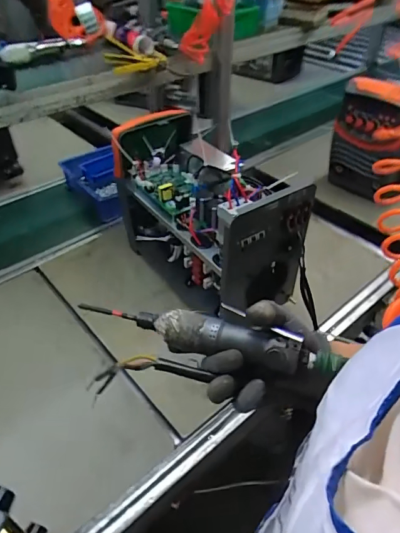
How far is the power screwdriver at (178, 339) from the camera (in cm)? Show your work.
Opposite edges: (77, 306), (301, 348)
Real size across the line of sight ≈ 24.6 cm
Apparent size = √((301 - 77)² + (348 - 306)²) = 228 px
Focal length ≈ 400 px
Distance = focal length × real size / apparent size = 400 × 24.6 / 228 = 43.2 cm
